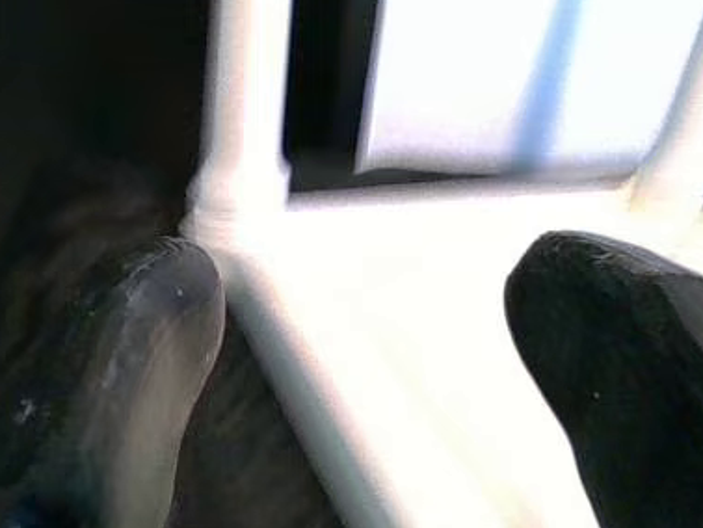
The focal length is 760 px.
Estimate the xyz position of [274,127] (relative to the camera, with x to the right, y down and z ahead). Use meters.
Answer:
(-0.036, -0.065, 0.359)

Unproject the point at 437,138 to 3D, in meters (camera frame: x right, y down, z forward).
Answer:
(0.065, -0.093, 0.566)

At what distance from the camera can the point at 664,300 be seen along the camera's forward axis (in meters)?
0.076

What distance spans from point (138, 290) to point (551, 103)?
1.767ft

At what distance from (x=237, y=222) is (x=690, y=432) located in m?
0.312

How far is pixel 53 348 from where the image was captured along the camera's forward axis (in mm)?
70

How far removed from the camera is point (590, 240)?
0.091 metres

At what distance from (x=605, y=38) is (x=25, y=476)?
1.893 ft

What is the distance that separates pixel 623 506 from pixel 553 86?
1.741 feet

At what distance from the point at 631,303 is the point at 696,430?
0.015 m

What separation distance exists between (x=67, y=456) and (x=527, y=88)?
1.802ft

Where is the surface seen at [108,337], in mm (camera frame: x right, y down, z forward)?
(-22, 7, 70)

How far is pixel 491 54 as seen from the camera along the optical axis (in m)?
0.553

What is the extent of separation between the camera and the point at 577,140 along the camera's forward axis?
0.586 meters

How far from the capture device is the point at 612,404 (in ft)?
0.256

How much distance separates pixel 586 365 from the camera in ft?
0.277

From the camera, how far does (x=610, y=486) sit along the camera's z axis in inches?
3.10

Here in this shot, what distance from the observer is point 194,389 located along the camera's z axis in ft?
0.290
